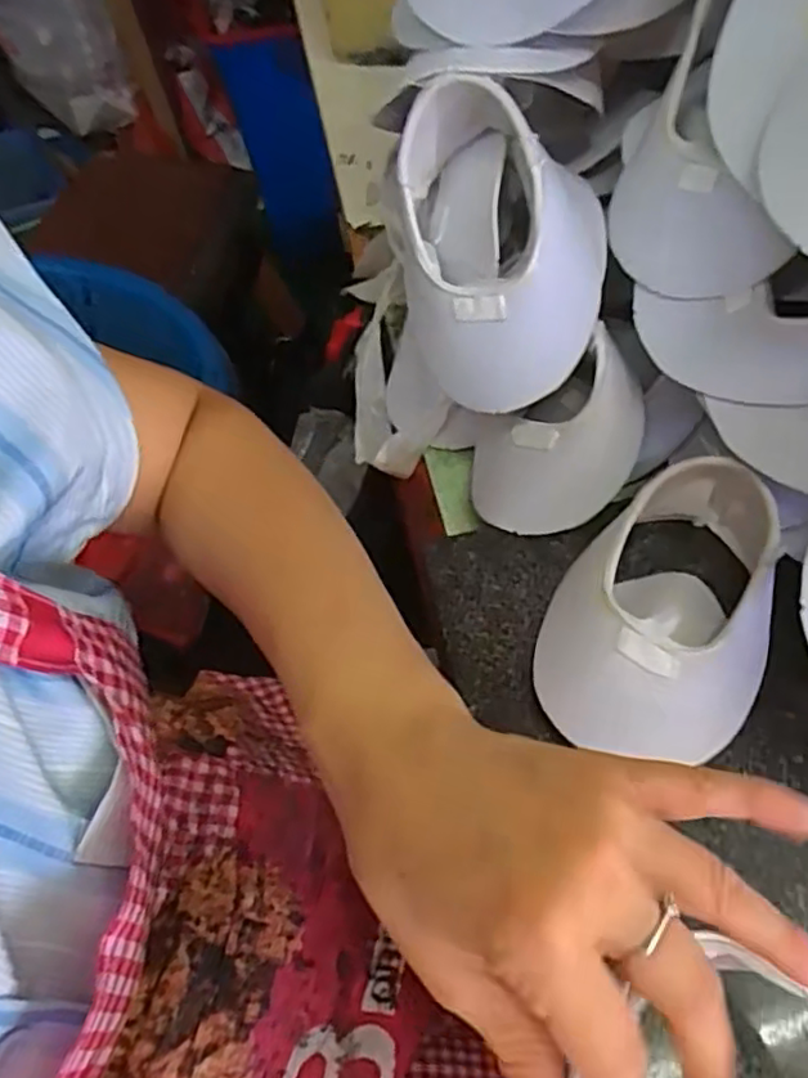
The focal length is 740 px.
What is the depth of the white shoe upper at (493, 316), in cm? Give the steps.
Opposite edges: (466, 74), (519, 411)
Real size ≈ 17.5 cm
Size in the image = √((519 − 466)² + (411 − 74)²) = 341 px
Distance from the camera = focal length × real size ÷ size in the image = 740 × 17.5 ÷ 341 = 38.0 cm
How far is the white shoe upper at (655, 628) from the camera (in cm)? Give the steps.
Opposite edges: (687, 459), (687, 764)
Real size ≈ 14.7 cm
Size in the image = 764 − 459 = 305 px
Distance from the camera = focal length × real size ÷ size in the image = 740 × 14.7 ÷ 305 = 35.7 cm
